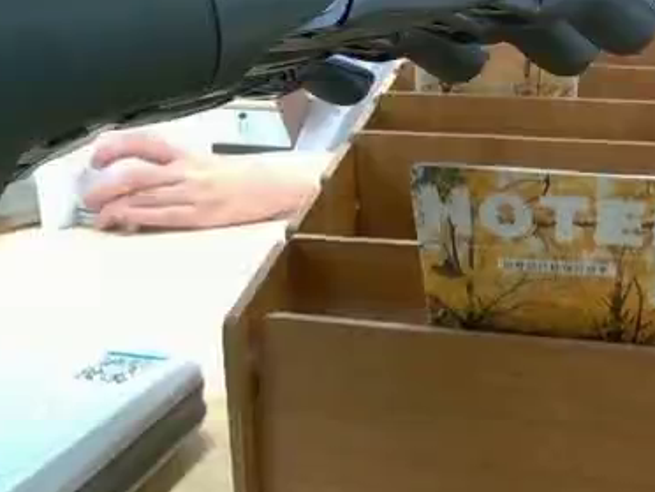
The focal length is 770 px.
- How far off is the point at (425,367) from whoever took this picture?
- Looks like 0.149 m.
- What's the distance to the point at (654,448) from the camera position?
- 0.135 m.
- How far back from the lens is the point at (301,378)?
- 0.160 m or so.
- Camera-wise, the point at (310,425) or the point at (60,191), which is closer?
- The point at (310,425) is in front.
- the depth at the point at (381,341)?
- 0.151 m, roughly.
